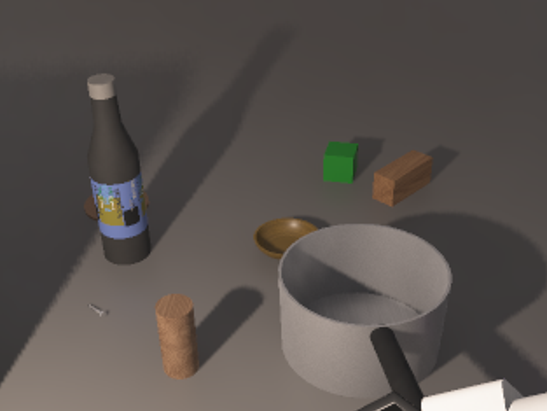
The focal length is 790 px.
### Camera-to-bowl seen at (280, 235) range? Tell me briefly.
1.003 metres or so.

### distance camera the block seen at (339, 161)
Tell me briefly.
Around 1.103 metres.

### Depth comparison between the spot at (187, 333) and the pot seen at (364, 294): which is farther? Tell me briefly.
It would be the pot seen at (364, 294).

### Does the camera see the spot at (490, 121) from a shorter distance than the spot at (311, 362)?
No.

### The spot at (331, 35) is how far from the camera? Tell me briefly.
Depth: 1.594 metres.

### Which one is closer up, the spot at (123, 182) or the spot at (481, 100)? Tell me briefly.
Looks like the spot at (123, 182).

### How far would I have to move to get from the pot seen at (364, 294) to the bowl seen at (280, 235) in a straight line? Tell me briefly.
About 0.153 metres apart.

